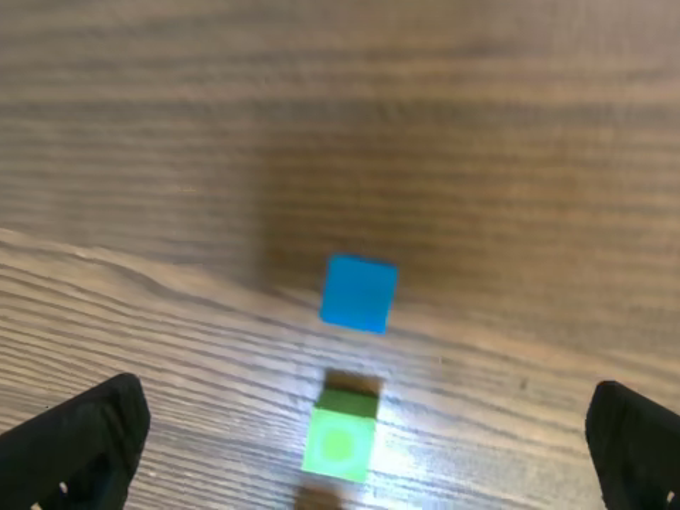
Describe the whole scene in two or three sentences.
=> Two small blocks, one blue and one green, sit on a brown wooden surface with visible grain. The dark fingers of an open gripper reach in from the lower left and lower right edges. The green block is nearer the bottom of the view, between the fingers, and the blue one is above it.
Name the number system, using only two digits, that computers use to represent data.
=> Binary
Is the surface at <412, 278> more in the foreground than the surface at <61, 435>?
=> No.
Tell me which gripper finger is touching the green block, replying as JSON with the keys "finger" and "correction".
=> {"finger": null, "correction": "Neither gripper finger is touching the green block; there is open space on both sides of it."}
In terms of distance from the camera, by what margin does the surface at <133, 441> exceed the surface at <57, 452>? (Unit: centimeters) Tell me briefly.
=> 2.1 centimetres farther.
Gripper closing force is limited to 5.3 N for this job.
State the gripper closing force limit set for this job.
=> The gripper closing force is limited to 5.3 N.
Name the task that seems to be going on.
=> Picking up or stacking small blocks
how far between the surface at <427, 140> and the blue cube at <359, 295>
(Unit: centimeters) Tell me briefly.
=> That's roughly 7.8 centimetres.
